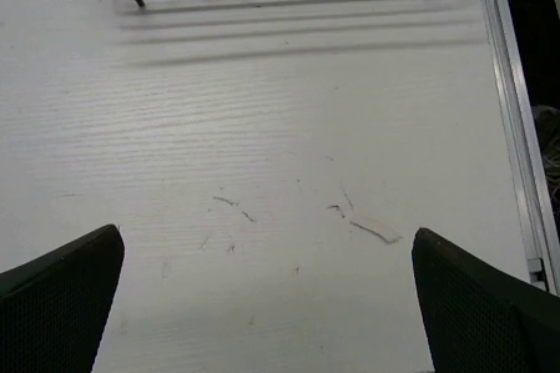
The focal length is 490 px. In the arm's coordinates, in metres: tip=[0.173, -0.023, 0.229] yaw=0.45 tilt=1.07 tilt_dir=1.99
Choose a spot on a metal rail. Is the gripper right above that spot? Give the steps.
Metal rail: pixel (520, 139)
Spot straight below the gripper: (264, 257)
Error right in the picture ≈ 0.207 m
Error up in the picture ≈ 0.098 m
Picture right, in the arm's axes = (cos(yaw), sin(yaw)) = (cos(0.45), sin(0.45)) = (0.900, 0.435)
Picture up, in the arm's axes = (-sin(yaw), cos(yaw)) = (-0.435, 0.900)
Move = error right × picture right + error up × picture up = 0.207 × (0.900, 0.435) + 0.098 × (-0.435, 0.900) = (0.144, 0.178) m
Goal = tip + move = (0.173, -0.023) + (0.144, 0.178) = (0.317, 0.155) m
Distance to move = √(0.144² + 0.178²) = 0.229 m
Lined up (within 0.02 m)? 0.229 ≥ 0.02, so no
